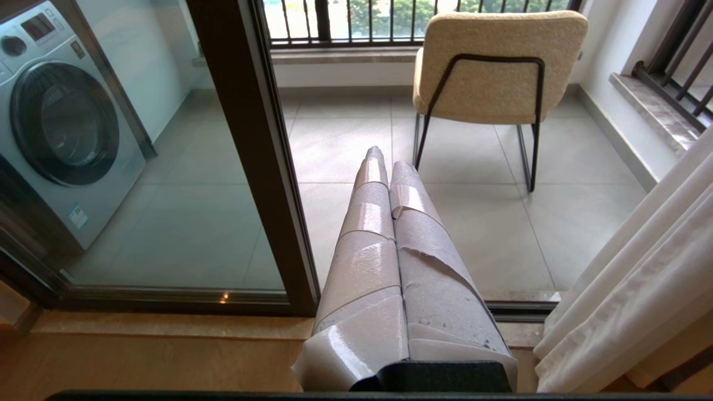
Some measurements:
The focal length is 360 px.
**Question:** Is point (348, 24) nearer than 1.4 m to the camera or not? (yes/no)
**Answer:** no

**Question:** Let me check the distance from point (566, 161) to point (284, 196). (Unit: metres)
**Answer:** They're about 1.64 m apart.

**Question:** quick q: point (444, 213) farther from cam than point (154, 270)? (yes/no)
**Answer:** yes

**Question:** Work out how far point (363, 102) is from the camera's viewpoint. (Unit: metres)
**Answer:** The camera is 2.30 m from point (363, 102).

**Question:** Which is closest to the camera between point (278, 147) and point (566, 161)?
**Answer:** Point (278, 147), by the look of it.

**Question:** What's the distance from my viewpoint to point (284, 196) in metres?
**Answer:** About 0.79 m.

